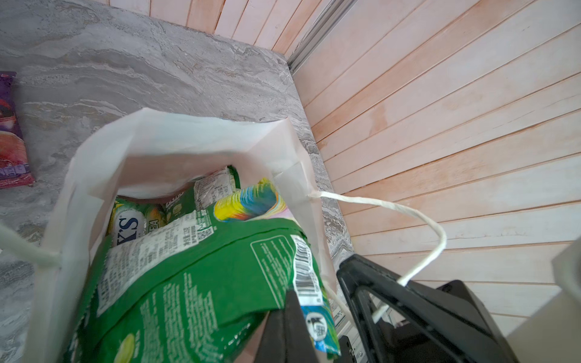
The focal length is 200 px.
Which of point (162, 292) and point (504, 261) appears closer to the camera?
point (162, 292)

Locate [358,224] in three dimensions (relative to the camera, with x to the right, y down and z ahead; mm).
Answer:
(242, 117, 672)

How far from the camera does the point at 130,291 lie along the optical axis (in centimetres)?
10.5

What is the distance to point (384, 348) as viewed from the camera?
12.6cm

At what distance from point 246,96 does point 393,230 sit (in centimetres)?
53.8

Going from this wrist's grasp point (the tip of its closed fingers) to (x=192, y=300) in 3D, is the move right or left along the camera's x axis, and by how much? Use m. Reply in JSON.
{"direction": "left", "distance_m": 0.041}

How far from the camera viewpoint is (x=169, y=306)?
9.2 cm

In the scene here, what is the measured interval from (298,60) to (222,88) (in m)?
0.322

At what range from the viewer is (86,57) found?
33.2cm

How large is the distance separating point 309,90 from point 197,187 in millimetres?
600

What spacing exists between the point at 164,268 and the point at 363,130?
60.3 cm

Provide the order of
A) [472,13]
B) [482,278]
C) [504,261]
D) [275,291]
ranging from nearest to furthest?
[275,291]
[472,13]
[504,261]
[482,278]

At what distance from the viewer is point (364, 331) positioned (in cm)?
12.4

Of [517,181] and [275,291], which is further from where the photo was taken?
[517,181]

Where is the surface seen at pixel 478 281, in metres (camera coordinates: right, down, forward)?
(0.459, 0.208, 0.479)

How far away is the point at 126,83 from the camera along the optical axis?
14.08 inches

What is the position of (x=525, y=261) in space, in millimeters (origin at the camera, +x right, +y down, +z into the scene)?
(496, 143, 419)

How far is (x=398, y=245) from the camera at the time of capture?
1.945 feet

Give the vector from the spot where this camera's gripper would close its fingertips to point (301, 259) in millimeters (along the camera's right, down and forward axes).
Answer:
(9, -16, 9)

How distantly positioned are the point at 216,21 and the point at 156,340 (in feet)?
1.942

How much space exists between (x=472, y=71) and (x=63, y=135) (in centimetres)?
72.6

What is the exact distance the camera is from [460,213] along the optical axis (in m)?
0.478

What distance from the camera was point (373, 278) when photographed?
0.117 m

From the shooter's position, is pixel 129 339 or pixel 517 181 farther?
pixel 517 181

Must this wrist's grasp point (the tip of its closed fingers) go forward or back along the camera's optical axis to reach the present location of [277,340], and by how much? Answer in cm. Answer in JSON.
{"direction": "back", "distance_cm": 2.7}

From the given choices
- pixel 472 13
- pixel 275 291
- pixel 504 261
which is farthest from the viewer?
pixel 504 261

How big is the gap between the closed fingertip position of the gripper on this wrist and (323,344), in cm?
2.2
